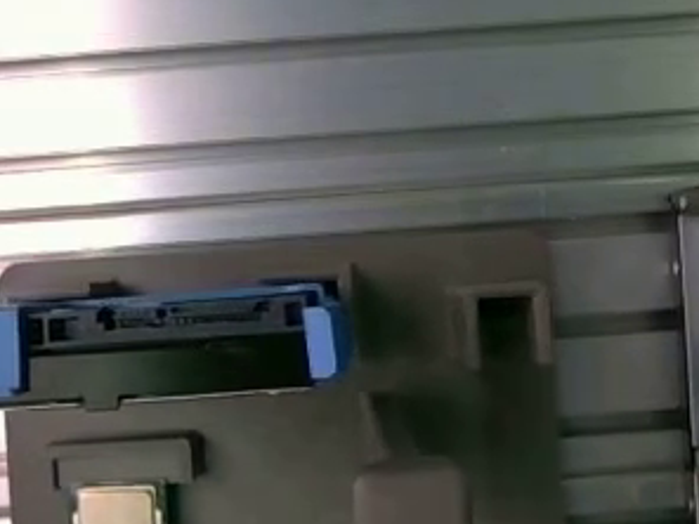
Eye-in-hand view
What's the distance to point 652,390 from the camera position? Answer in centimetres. About 37.8cm.
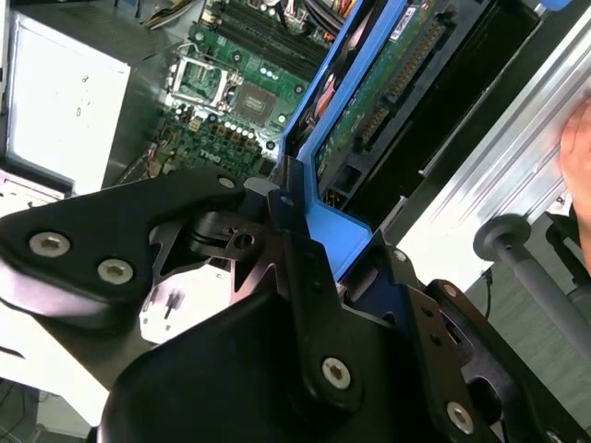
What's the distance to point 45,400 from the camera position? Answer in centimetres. About 198.1cm.
